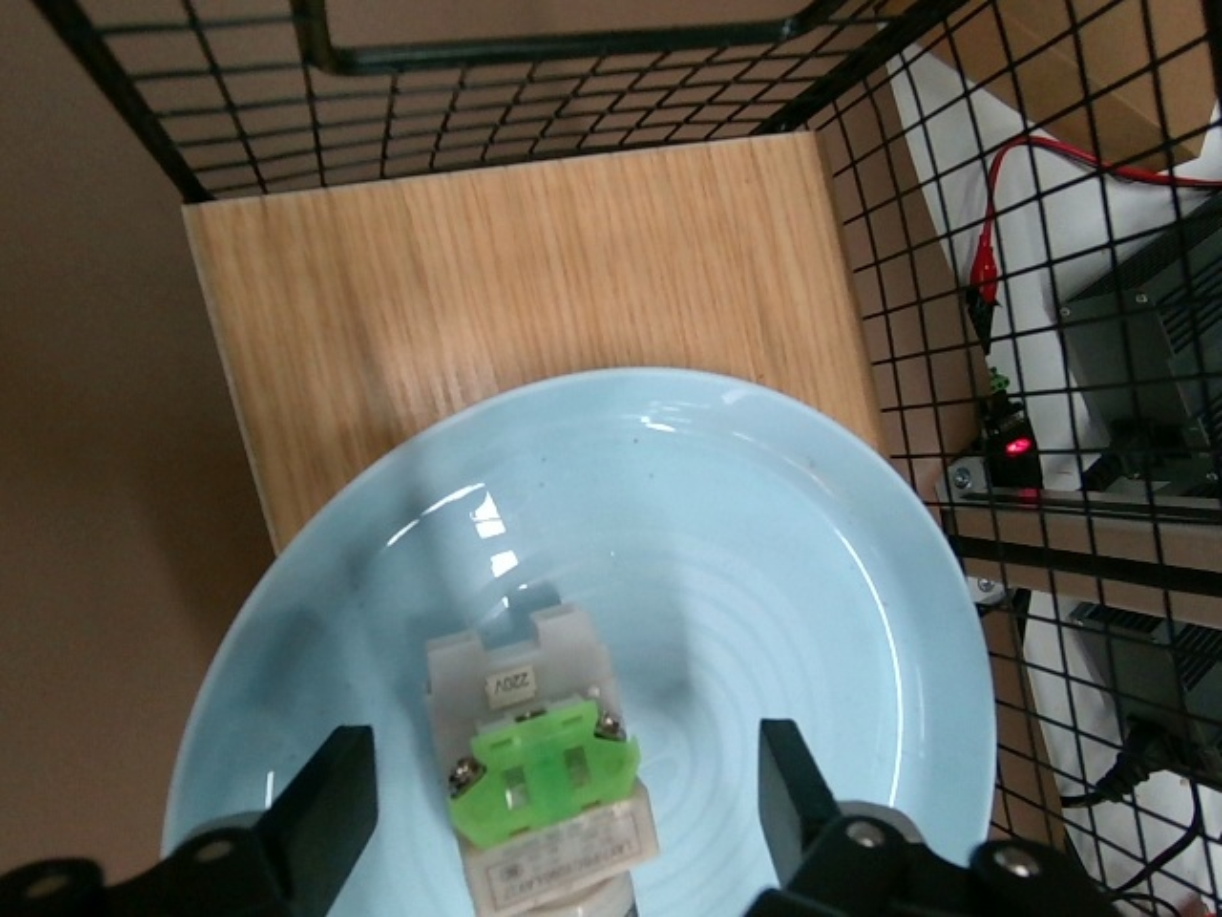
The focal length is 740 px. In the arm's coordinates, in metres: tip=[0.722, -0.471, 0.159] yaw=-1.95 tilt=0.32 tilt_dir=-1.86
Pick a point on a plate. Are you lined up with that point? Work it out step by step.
Plate: pixel (753, 562)
Going straight down, the gripper lands at: (570, 746)
Gap right in the picture ≈ 0.049 m
Gap up in the picture ≈ 0.036 m
Picture right, in the arm's axes = (cos(yaw), sin(yaw)) = (cos(-1.95), sin(-1.95)) = (-0.370, -0.929)
Picture up, in the arm's axes = (-sin(yaw), cos(yaw)) = (0.929, -0.370)
Move = gap right × picture right + gap up × picture up = 0.049 × (-0.370, -0.929) + 0.036 × (0.929, -0.370) = (0.015, -0.059) m
Target = tip + move = (0.722, -0.471) + (0.015, -0.059) = (0.737, -0.530) m
Length of the move = √(0.015² + (-0.059)²) = 0.061 m
Lined up (within 0.02 m)? 0.061 ≥ 0.02, so no
